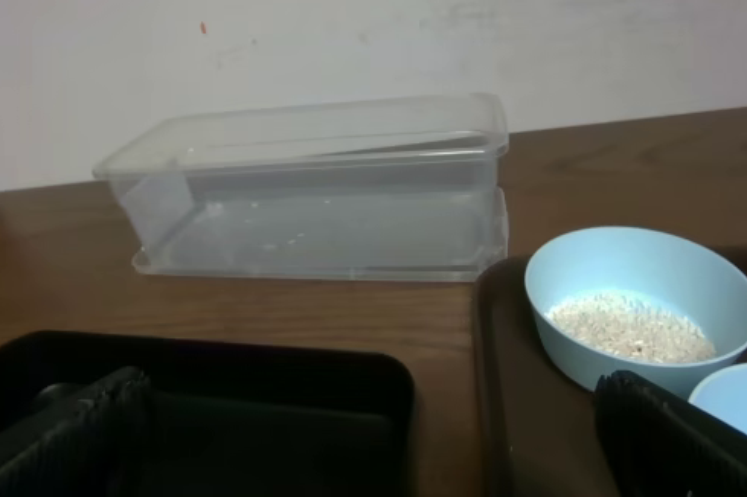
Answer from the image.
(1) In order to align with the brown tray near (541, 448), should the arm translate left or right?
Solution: right
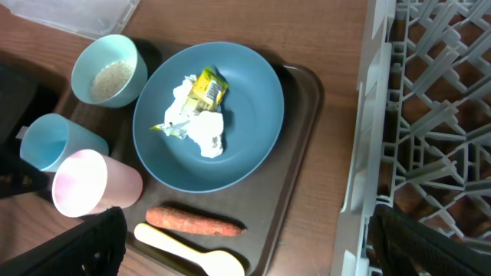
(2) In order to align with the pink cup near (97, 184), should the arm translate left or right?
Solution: left
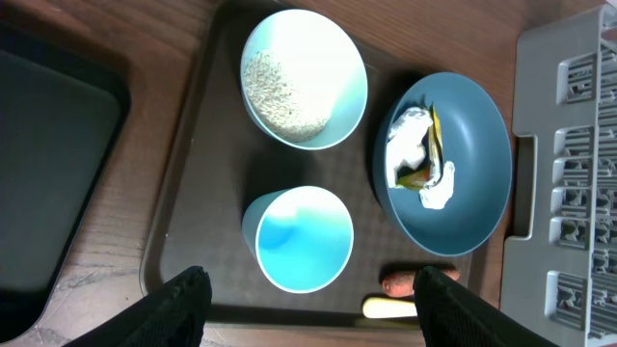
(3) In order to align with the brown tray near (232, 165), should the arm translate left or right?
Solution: left
